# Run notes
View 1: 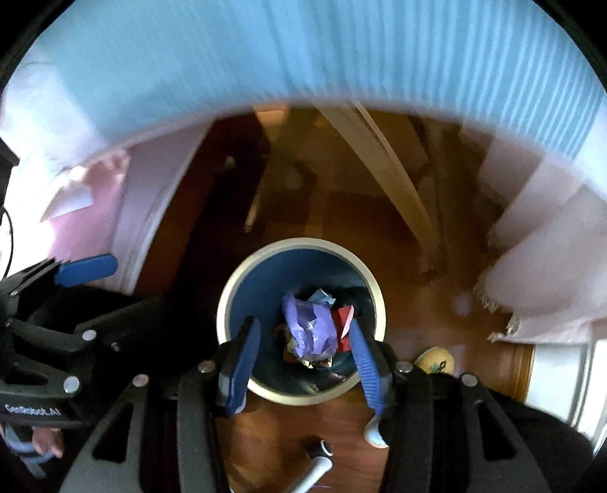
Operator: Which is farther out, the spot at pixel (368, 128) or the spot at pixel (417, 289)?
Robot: The spot at pixel (417, 289) sits farther back.
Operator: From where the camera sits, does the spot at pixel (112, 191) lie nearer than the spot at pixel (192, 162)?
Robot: Yes.
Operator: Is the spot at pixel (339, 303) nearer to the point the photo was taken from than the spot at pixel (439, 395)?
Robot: No.
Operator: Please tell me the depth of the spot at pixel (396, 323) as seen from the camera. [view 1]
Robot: I'd say 501 millimeters.
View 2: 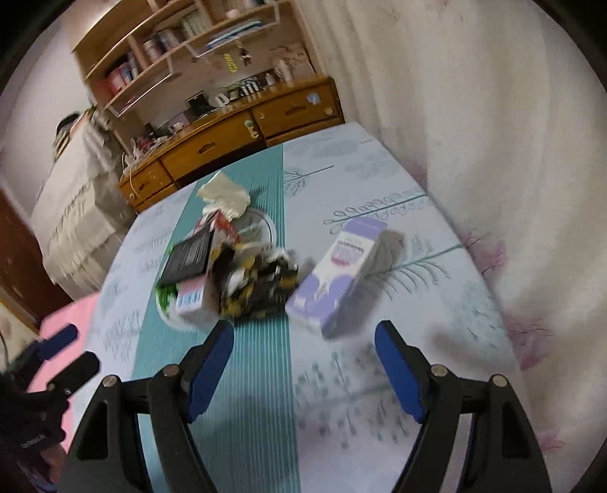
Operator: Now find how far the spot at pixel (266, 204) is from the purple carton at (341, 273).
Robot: Somewhere around 197 millimeters.
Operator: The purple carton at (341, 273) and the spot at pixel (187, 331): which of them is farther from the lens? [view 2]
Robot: The spot at pixel (187, 331) sits farther back.
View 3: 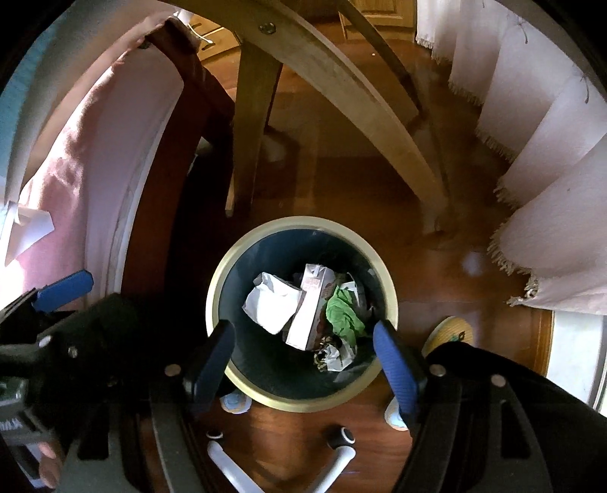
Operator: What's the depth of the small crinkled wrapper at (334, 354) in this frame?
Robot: About 328 millimeters from the camera.
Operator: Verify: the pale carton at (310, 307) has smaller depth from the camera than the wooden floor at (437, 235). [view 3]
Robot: Yes.
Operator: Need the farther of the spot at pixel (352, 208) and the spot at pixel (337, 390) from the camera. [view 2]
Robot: That would be the spot at pixel (352, 208).
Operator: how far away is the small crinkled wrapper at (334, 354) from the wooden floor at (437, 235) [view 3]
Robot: roughly 352 millimeters
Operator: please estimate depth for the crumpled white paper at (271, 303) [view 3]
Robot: About 344 millimeters from the camera.
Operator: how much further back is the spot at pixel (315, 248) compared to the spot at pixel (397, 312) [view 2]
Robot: The spot at pixel (315, 248) sits 70 millimeters further back.
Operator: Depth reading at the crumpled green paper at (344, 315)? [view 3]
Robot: Its depth is about 334 millimeters.
